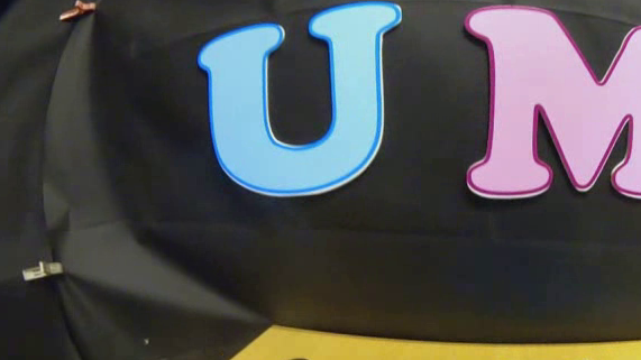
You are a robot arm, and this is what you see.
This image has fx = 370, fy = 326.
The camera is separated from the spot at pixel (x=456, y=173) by 0.451 metres.
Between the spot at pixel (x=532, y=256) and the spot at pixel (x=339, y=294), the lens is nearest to the spot at pixel (x=532, y=256).
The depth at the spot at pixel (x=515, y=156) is 0.415 metres.
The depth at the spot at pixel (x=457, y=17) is 0.427 metres.
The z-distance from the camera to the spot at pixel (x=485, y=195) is 0.436 metres.
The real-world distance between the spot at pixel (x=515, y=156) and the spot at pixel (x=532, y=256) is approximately 0.168 metres.
